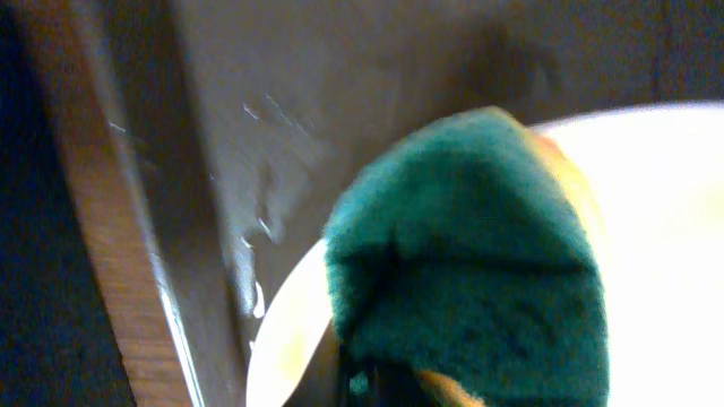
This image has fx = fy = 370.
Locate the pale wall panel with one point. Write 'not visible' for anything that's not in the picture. not visible
Where in the image do you see a green-and-yellow sponge, and how far from the camera (in centimetres)? Write 'not visible' for anything that's not in the picture. column 464, row 249, 8.8 cm
